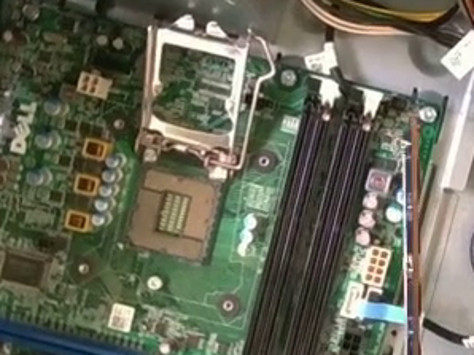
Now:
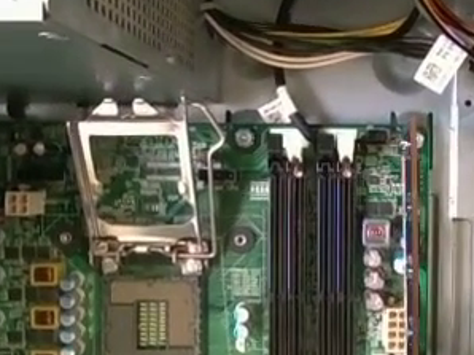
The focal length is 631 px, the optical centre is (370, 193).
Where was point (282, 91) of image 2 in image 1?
[329, 47]
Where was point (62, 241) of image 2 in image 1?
[115, 126]
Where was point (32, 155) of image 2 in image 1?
[110, 47]
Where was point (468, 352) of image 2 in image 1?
[430, 302]
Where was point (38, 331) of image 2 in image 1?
[77, 196]
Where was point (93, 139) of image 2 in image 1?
[165, 46]
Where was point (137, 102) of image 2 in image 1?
[211, 24]
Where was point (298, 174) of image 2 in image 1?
[326, 117]
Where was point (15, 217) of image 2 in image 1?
[82, 95]
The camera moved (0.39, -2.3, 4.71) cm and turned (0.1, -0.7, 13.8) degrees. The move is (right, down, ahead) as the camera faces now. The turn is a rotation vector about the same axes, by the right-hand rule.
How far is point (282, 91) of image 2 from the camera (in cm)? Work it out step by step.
Same point in image 1: (329, 47)
Lens distortion: small
Without the rotation = (329, 47) rotated by (-0.1, 0.7, -13.8) degrees = (303, 61)
Shift in y = 61 - 91 = -30 px
Pixels from centre = 61 - 193 = -132 px
Depth = (focal length · move down - pixels from centre · move ahead) / shift = (631 · (-2.3) - (-132) · 4.71) / (-30) = (-1451.3 - (-621.72)) / (-30) = -829.58 / (-30) = 27.7 cm
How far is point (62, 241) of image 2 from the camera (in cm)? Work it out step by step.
Same point in image 1: (115, 126)
Lens distortion: small
Without the rotation = (115, 126) rotated by (-0.1, 0.7, -13.8) degrees = (115, 189)
Shift in x = 115 - 62 = 53 px
Pixels from centre = 115 - 370 = -255 px
Depth = (focal length · move right - pixels from centre · move ahead) / shift = (631 · 0.39 - (-255) · 4.71) / 53 = (246.09 - (-1201.05)) / 53 = 1447.14 / 53 = 27.3 cm
